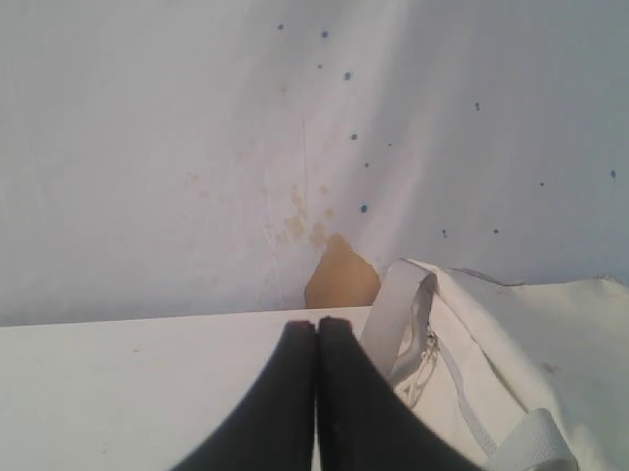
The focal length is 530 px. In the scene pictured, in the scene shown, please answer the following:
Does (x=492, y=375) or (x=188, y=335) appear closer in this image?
(x=492, y=375)

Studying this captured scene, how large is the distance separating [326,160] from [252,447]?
27.30 inches

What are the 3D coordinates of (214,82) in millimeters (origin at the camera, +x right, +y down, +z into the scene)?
(-137, -210, 720)

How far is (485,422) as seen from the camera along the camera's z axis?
1.150 ft

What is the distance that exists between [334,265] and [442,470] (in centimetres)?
73.3

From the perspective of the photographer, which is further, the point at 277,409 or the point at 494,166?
the point at 494,166

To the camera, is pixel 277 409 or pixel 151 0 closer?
pixel 277 409

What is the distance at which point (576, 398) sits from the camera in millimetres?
344

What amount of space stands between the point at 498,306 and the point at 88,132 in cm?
59.0

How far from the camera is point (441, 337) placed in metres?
0.462

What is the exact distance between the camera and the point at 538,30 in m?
0.691

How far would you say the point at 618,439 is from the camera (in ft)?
1.014

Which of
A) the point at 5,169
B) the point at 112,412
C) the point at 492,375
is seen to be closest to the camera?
the point at 492,375

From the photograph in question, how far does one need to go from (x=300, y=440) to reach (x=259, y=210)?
70.9 centimetres

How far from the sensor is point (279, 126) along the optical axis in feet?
2.422

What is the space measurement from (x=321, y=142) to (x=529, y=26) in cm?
30.7

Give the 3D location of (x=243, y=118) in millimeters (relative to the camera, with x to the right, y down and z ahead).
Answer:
(-99, -164, 735)

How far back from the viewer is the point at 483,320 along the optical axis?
404 mm

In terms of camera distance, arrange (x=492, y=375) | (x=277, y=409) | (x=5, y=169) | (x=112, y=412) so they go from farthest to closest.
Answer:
(x=5, y=169) → (x=112, y=412) → (x=492, y=375) → (x=277, y=409)

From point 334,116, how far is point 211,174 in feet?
0.640

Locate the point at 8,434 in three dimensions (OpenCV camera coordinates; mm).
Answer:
(-308, 200, 544)

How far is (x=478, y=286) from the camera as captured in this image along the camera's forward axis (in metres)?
0.495

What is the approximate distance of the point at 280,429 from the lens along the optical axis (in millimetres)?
75
